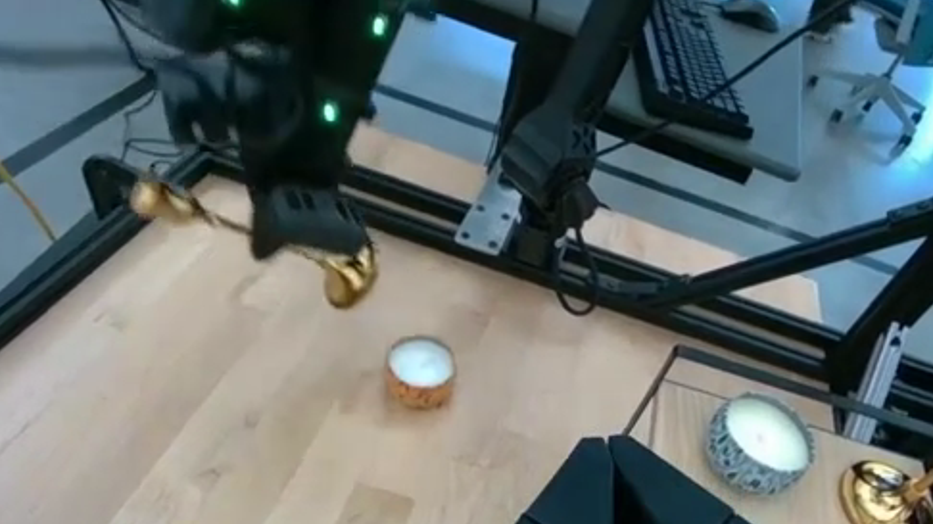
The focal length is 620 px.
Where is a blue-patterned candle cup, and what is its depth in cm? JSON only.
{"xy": [761, 442], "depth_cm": 36.9}
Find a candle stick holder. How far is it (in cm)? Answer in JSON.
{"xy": [885, 498], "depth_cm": 39.4}
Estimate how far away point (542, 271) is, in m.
0.68
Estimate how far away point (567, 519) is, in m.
0.07
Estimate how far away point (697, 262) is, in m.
0.78
